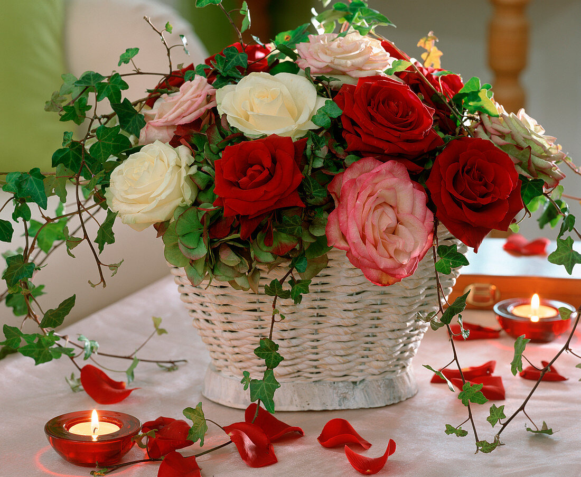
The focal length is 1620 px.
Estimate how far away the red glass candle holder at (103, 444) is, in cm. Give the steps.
Endpoints: (44, 429), (140, 429)
Actual size ≈ 7.2 cm
Size in pixels = 140 - 44 = 96 px
Depth = focal length · actual size / size in pixels = 1620 · 7.2 / 96 = 121.5 cm
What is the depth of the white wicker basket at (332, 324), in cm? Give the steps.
Endpoints: (192, 324), (436, 301)
Actual size ≈ 19.7 cm
Size in pixels = √((436 - 192)² + (324 - 301)²) = 245 px
Depth = focal length · actual size / size in pixels = 1620 · 19.7 / 245 = 130.3 cm
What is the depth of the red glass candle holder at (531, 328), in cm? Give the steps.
Endpoints: (495, 315), (573, 318)
Actual size ≈ 7.1 cm
Size in pixels = √((573 - 495)² + (318 - 315)²) = 78 px
Depth = focal length · actual size / size in pixels = 1620 · 7.1 / 78 = 147.5 cm
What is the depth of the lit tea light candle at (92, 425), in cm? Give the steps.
Endpoints: (68, 431), (119, 428)
Actual size ≈ 3.9 cm
Size in pixels = √((119 - 68)² + (431 - 428)²) = 51 px
Depth = focal length · actual size / size in pixels = 1620 · 3.9 / 51 = 123.9 cm
